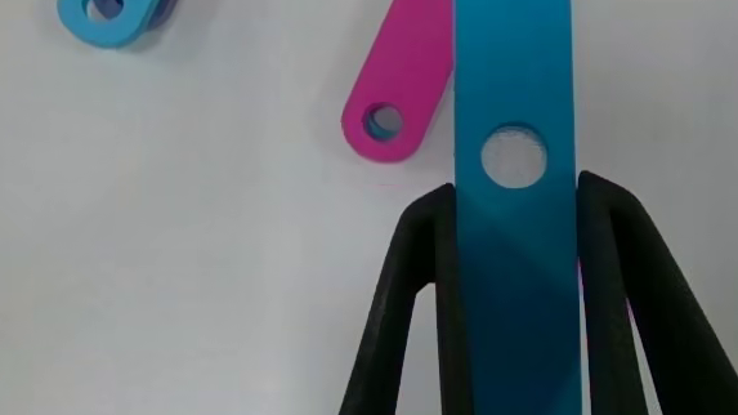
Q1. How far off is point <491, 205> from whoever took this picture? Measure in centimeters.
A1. 12.7 centimeters

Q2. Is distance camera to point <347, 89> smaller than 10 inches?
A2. yes

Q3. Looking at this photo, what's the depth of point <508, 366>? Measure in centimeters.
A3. 12.4 centimeters

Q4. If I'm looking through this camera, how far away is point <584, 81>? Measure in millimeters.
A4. 205 millimeters

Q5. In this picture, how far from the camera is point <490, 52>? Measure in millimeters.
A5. 130 millimeters

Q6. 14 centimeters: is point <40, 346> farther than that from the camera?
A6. yes

